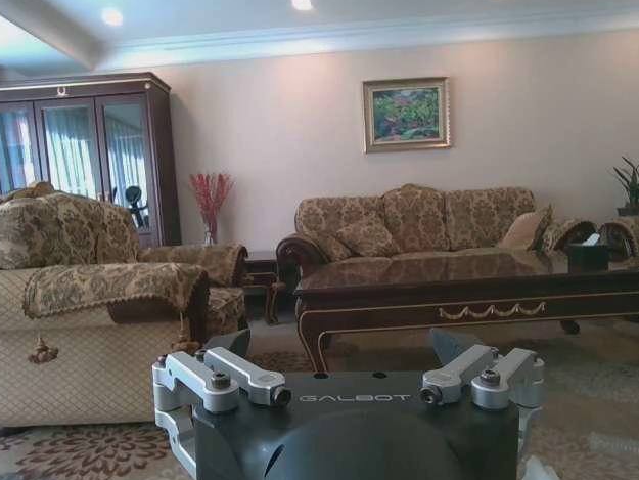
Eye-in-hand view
**Question:** What is the distance between the worktop @ (473, 287) and the point at (544, 232), measured point to point?
**Answer:** 165 centimetres

**Question:** What is the distance between the point at (82, 375) and the point at (594, 192), measured point to point?
**Answer:** 422 centimetres

**Question:** What is the distance between the point at (600, 97) and the point at (57, 18), measured point to point?
**Answer:** 472 centimetres

**Question:** What is the distance between the point at (628, 363) and the point at (598, 171), measured point to point?
**Answer:** 243 centimetres

**Question:** The point at (594, 192) is how far from the camera?
**Answer:** 373 centimetres

**Question:** How far back from the lens is the point at (600, 97)?
**Answer:** 368 centimetres

